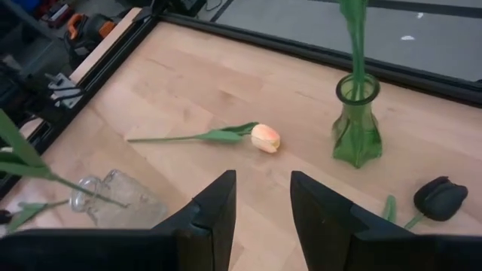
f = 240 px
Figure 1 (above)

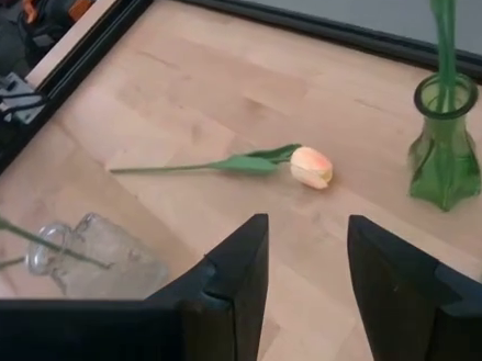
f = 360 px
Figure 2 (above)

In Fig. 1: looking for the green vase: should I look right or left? Right.
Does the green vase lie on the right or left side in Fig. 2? Right.
